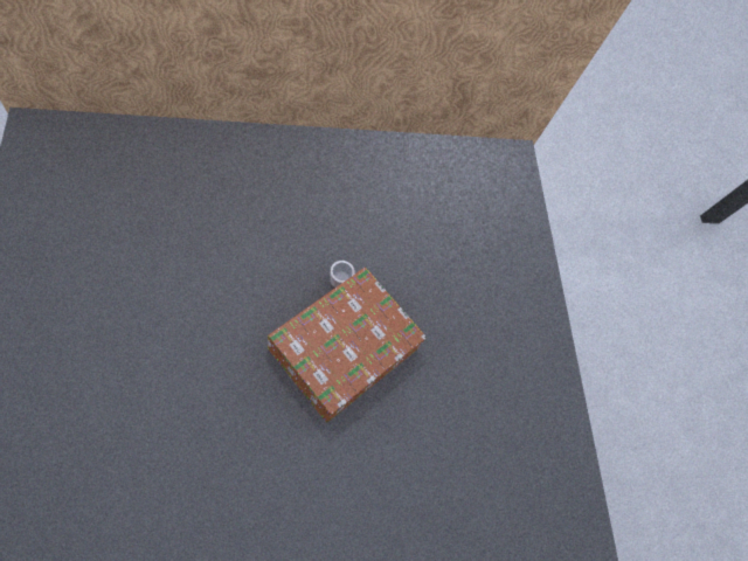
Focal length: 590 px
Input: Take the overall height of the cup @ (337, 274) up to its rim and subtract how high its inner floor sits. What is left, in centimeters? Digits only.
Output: 3
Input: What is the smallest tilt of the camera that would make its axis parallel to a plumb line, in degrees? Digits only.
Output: 26
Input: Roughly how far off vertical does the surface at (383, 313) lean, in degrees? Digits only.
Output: 90
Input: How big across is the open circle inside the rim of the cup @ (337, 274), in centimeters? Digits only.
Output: 4
